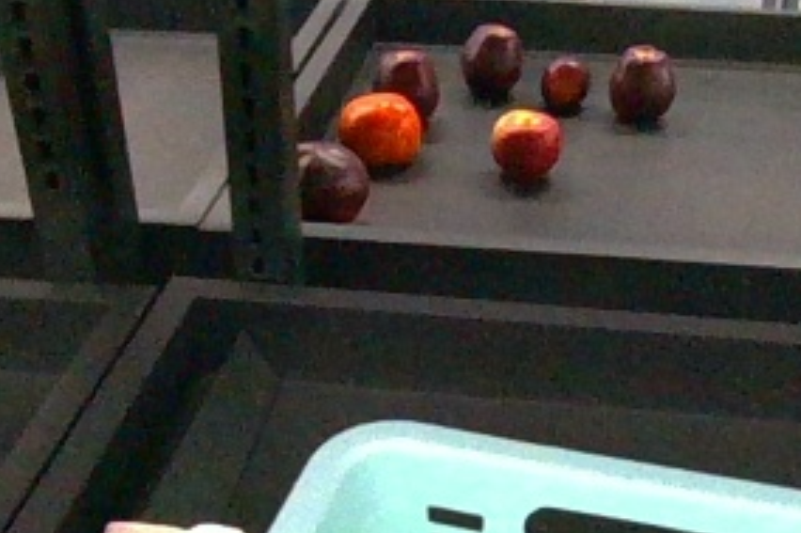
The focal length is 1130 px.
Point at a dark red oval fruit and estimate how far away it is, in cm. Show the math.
Position in the image: (494, 49)
Edge pixels: (492, 23), (492, 100)
Size in the image = 100 - 23 = 77 px
Physical size ~ 9.7 cm
Distance = focal length * physical size / size in the image = 1130 * 9.7 / 77 = 142.4 cm
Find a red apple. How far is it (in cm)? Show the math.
Position in the image: (526, 136)
Edge pixels: (527, 108), (527, 181)
Size in the image = 181 - 108 = 73 px
Physical size ~ 8.0 cm
Distance = focal length * physical size / size in the image = 1130 * 8.0 / 73 = 123.8 cm
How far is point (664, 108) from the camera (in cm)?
136.9
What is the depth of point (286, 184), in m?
0.804
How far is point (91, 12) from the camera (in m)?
0.773
